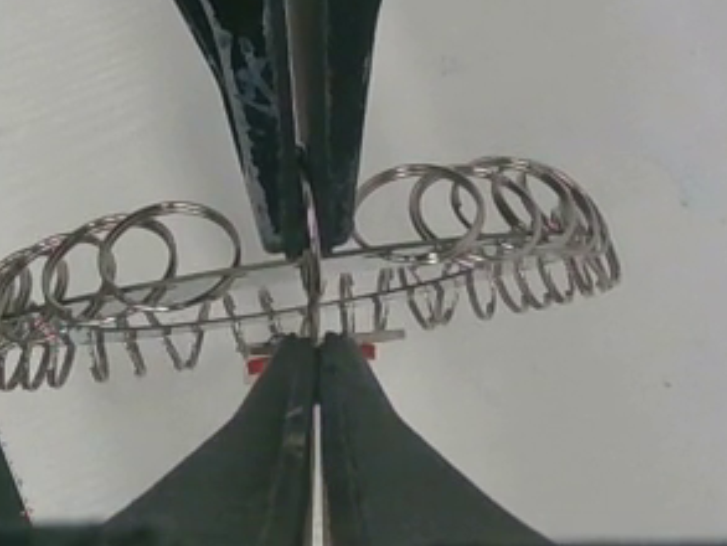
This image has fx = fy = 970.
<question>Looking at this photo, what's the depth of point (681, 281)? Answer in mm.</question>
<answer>roughly 418 mm</answer>
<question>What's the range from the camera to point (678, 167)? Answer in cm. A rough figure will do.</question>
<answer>roughly 42 cm</answer>
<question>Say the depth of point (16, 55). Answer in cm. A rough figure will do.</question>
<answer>roughly 39 cm</answer>
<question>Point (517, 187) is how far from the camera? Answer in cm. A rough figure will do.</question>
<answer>roughly 18 cm</answer>
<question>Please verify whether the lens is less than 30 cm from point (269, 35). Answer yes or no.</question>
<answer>yes</answer>
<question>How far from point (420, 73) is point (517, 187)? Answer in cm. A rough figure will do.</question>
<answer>roughly 25 cm</answer>
